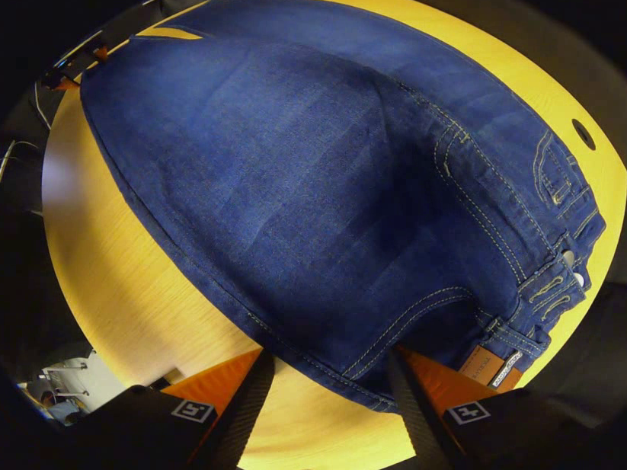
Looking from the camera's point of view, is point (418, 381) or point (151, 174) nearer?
point (418, 381)

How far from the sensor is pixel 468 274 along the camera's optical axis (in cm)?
11.1

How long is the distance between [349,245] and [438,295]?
5.7cm

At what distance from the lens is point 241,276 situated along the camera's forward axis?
124 mm

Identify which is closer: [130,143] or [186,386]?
[186,386]

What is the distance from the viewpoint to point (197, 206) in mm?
129

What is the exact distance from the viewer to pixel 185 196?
0.426ft

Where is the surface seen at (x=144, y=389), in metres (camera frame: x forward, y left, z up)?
(0.059, 0.068, -0.066)

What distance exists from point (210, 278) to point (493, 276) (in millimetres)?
157

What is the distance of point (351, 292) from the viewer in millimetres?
118

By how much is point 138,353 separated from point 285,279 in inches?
5.67

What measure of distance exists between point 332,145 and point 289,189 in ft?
0.117

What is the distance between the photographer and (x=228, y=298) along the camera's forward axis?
0.400ft

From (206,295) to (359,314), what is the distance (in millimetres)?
84

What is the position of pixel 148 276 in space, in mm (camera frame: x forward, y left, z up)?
(133, 110, -29)

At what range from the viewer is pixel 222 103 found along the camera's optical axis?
12.7 cm

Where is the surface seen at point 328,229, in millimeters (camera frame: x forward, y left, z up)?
(122, -8, 3)

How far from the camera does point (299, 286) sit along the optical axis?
0.121 m

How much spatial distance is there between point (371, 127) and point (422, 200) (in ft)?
0.177

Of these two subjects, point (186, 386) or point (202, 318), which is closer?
point (186, 386)

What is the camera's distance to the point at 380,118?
0.122m
